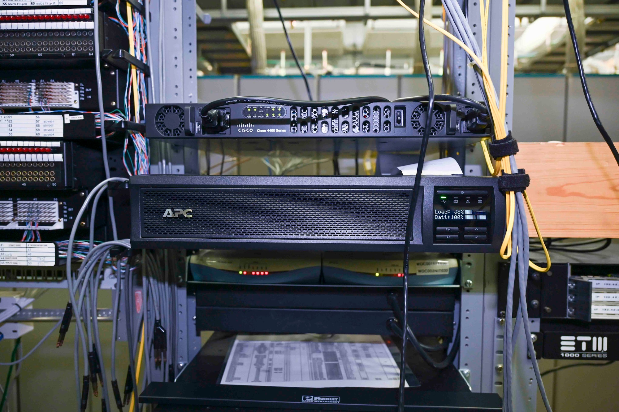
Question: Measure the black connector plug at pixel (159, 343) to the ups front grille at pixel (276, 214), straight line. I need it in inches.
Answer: I get 11.8 inches.

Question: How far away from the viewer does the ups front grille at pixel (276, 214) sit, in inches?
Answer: 17.7 inches from the camera.

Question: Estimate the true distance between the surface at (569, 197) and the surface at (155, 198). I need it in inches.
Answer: Best guess: 21.3 inches.

